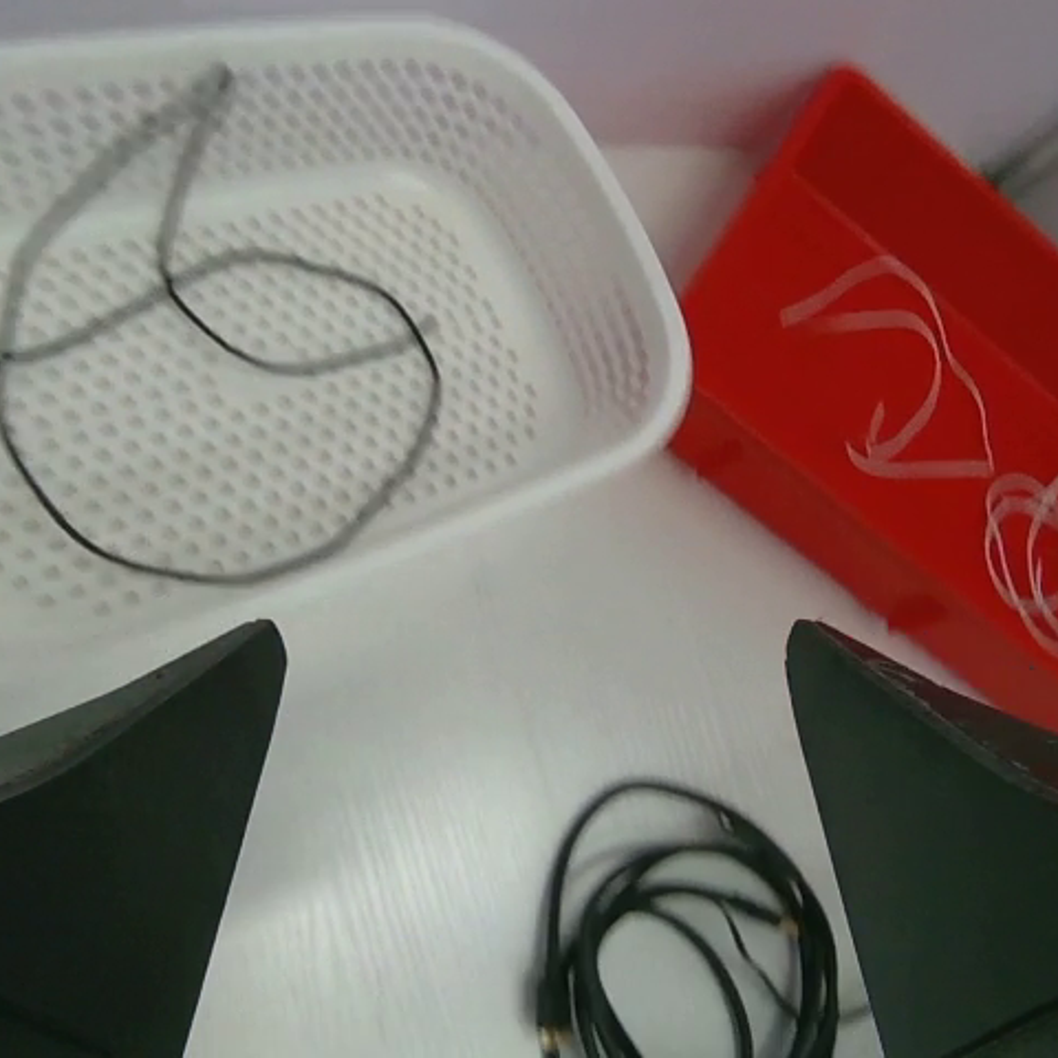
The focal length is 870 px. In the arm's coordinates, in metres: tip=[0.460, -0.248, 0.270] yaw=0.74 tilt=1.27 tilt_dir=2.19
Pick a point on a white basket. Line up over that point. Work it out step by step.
White basket: pixel (400, 153)
Where the gripper would land: (327, 776)
Gap right in the image ≈ 0.007 m
Gap up in the image ≈ 0.323 m
Image right, in the arm's axes = (cos(yaw), sin(yaw)) = (cos(0.74), sin(0.74)) = (0.738, 0.674)
Image up, in the arm's axes = (-sin(yaw), cos(yaw)) = (-0.674, 0.738)
Move = gap right × image right + gap up × image up = 0.007 × (0.738, 0.674) + 0.323 × (-0.674, 0.738) = (-0.213, 0.243) m
Target = tip + move = (0.460, -0.248) + (-0.213, 0.243) = (0.247, -0.005) m
Distance to move = √((-0.213)² + 0.243²) = 0.323 m
Already lined up (within 0.02 m)? 0.323 ≥ 0.02, so no
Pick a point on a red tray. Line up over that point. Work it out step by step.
Red tray: pixel (816, 428)
Where the gripper would land: (327, 776)
Gap right in the image ≈ 0.277 m
Gap up in the image ≈ 0.216 m
Image right, in the arm's axes = (cos(yaw), sin(yaw)) = (cos(0.74), sin(0.74)) = (0.738, 0.674)
Image up, in the arm's axes = (-sin(yaw), cos(yaw)) = (-0.674, 0.738)
Move = gap right × image right + gap up × image up = 0.277 × (0.738, 0.674) + 0.216 × (-0.674, 0.738) = (0.059, 0.346) m
Target = tip + move = (0.460, -0.248) + (0.059, 0.346) = (0.519, 0.098) m
Distance to move = √(0.059² + 0.346²) = 0.351 m
Already lined up (within 0.02 m)? 0.351 ≥ 0.02, so no
